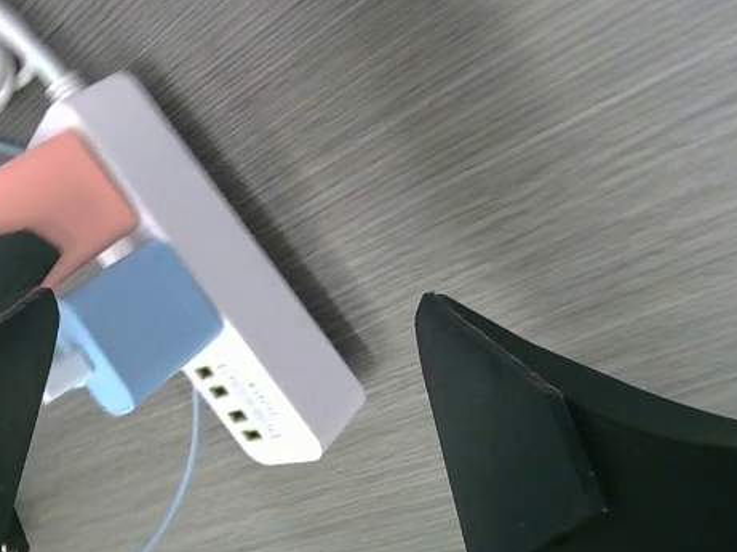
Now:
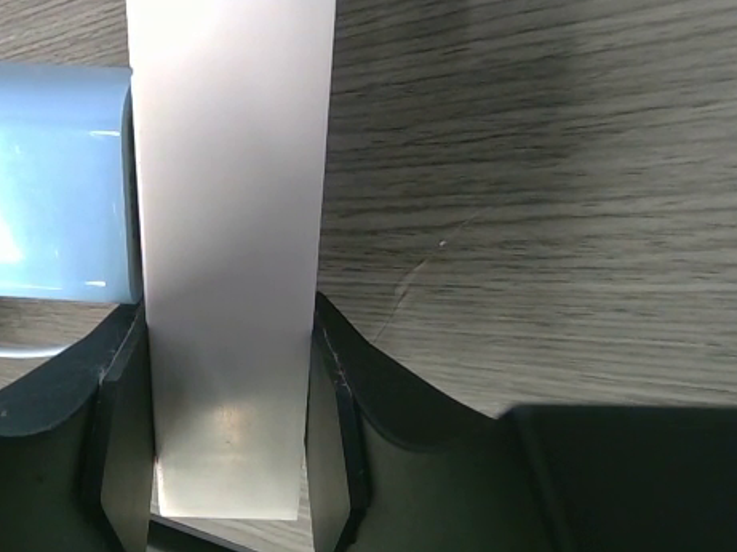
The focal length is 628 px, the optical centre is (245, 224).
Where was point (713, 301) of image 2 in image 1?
[366, 335]
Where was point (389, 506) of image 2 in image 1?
on the gripper
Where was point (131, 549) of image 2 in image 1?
on the gripper
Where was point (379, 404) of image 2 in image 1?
on the gripper
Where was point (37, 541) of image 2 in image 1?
on the gripper
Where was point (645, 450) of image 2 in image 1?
on the gripper
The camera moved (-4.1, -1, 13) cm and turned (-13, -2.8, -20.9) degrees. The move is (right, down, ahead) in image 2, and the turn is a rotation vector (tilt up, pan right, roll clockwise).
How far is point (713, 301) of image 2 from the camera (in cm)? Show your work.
In image 1: (366, 335)
Lens distortion: small
Corrected for the turn = (366, 335) rotated by (13, 2.8, 20.9) degrees = (373, 236)
Shift in x = 373 - 713 = -340 px
Pixels from centre = 373 - 245 = 128 px
Depth = (focal length * move right - pixels from centre * move ahead) / shift = (628 * (-4.1) - 128 * 13) / (-340) = (-2574.8 - 1664) / (-340) = -4238.8 / (-340) = 12.5 cm
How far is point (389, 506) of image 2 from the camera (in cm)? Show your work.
In image 1: it moves with the camera, so can't triangulate
Depth by eye ~ 5.9 cm
